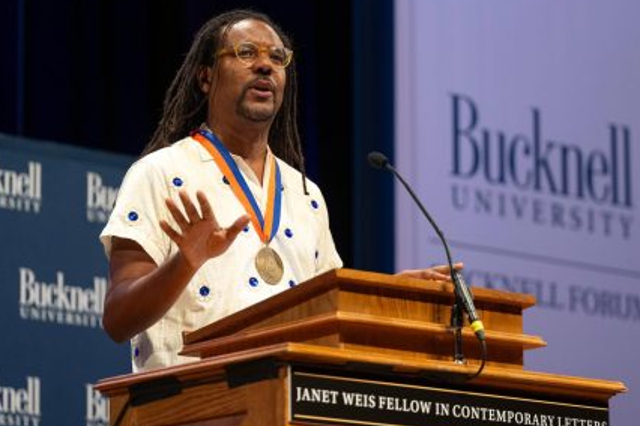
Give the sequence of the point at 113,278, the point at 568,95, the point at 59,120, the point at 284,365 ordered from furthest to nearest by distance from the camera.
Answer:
the point at 568,95, the point at 59,120, the point at 113,278, the point at 284,365

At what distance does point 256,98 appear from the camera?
4827 millimetres

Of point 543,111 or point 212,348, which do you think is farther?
point 543,111

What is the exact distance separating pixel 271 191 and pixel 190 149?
149mm

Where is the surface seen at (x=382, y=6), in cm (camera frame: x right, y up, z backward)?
(18, 60, -862)

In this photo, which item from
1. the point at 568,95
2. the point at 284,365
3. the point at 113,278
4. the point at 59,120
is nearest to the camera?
the point at 284,365

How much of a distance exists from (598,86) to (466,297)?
5.61 metres

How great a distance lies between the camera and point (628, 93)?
32.0 ft

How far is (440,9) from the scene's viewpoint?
8.88m

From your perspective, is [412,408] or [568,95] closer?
[412,408]

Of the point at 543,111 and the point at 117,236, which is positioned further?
the point at 543,111

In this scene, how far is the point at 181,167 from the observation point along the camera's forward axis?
479 centimetres

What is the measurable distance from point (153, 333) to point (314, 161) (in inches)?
160

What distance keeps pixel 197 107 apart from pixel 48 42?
274 centimetres

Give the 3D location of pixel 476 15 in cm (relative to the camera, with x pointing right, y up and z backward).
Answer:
(48, 60, -907)

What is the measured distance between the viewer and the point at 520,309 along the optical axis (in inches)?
171

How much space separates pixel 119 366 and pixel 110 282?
257cm

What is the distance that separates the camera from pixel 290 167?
5215 mm

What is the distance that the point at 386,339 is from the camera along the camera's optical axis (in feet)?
13.1

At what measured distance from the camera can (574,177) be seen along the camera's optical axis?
9.32 meters

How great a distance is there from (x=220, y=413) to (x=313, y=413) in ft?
0.62

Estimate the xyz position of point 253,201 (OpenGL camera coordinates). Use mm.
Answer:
(-107, 18, -4786)

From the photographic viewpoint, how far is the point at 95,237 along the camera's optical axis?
7.16m
